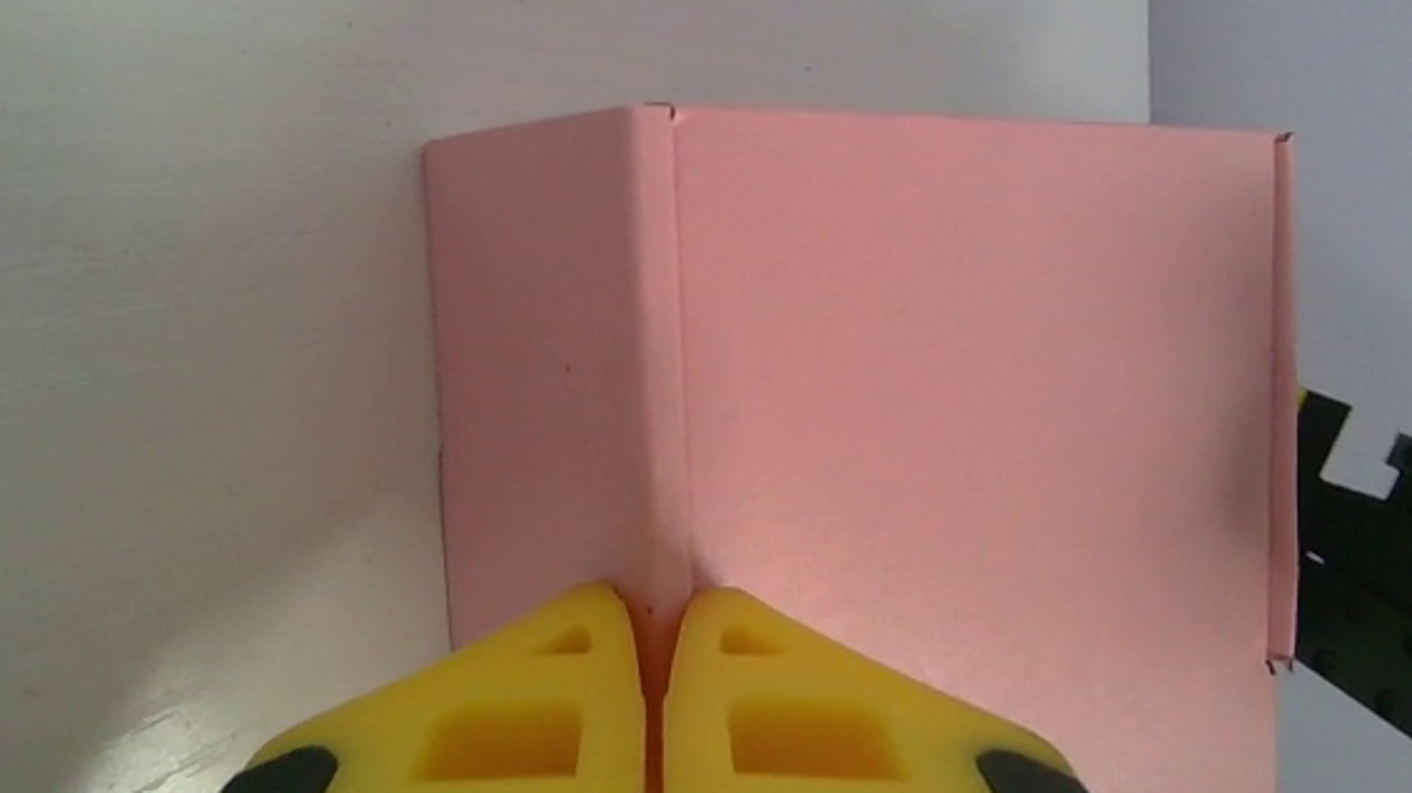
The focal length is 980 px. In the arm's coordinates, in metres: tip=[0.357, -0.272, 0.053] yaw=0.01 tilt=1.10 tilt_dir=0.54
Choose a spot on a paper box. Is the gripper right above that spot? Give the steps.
Paper box: pixel (961, 407)
Going straight down, the gripper lands at: (373, 578)
Error right in the picture ≈ 0.045 m
Error up in the picture ≈ 0.019 m
Picture right, in the arm's axes = (cos(yaw), sin(yaw)) = (cos(0.01), sin(0.01)) = (1.000, 0.010)
Picture up, in the arm's axes = (-sin(yaw), cos(yaw)) = (-0.010, 1.000)
Move = error right × picture right + error up × picture up = 0.045 × (1.000, 0.010) + 0.019 × (-0.010, 1.000) = (0.045, 0.019) m
New position = tip + move = (0.357, -0.272) + (0.045, 0.019) = (0.402, -0.253) m
Length of the move = √(0.045² + 0.019²) = 0.049 m
Lined up (within 0.02 m)? 0.049 ≥ 0.02, so no
